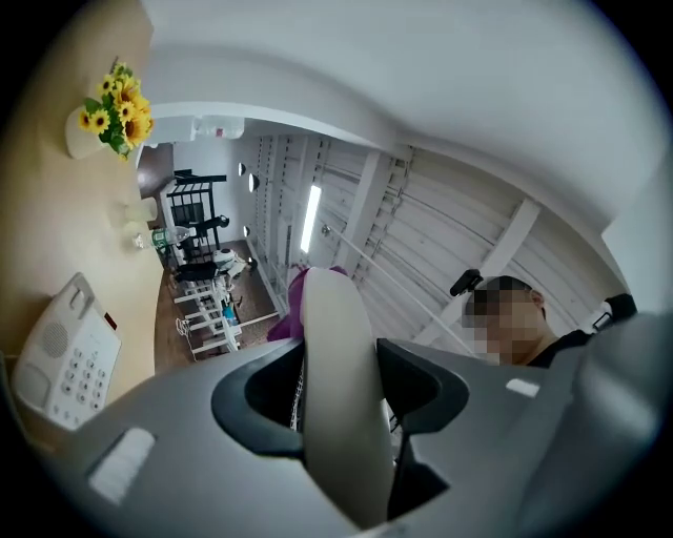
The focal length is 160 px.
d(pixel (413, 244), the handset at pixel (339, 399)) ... 213 cm
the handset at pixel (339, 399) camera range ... 7 cm
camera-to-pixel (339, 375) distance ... 8 cm
